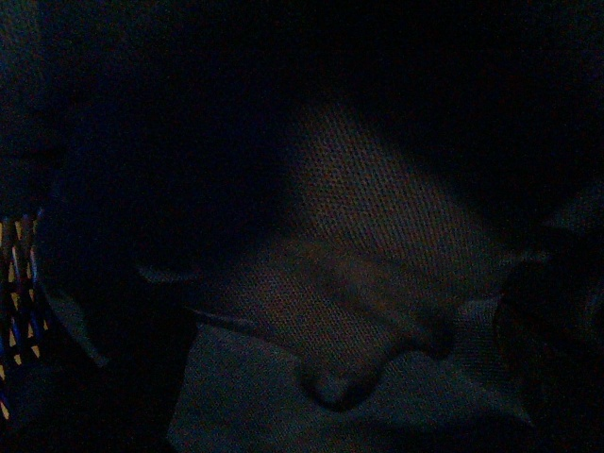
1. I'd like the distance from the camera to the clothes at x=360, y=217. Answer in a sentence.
It's roughly 3.1 inches from the lens.
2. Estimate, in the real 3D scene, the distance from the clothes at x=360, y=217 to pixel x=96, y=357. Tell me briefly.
Approximately 3.5 inches.
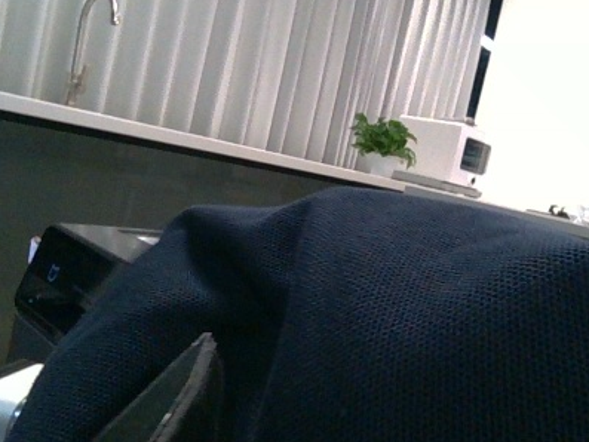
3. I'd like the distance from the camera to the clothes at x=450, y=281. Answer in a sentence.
It's roughly 3.1 inches from the lens.
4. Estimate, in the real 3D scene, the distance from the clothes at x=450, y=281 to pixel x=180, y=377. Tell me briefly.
Approximately 1.6 inches.
